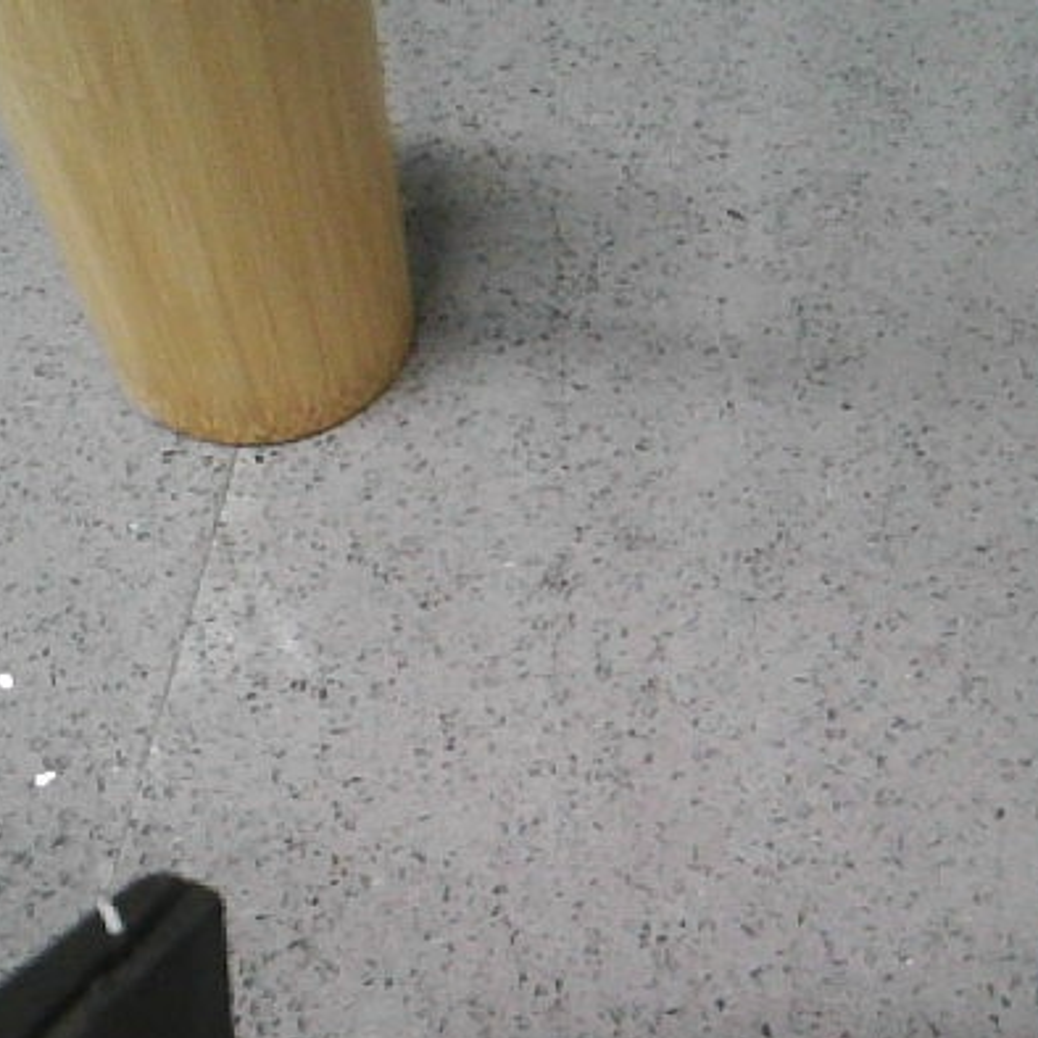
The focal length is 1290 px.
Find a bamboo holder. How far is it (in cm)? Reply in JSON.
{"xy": [201, 143], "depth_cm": 25.0}
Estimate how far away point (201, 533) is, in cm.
31.5
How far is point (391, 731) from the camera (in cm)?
29.0
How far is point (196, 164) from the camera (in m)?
0.25
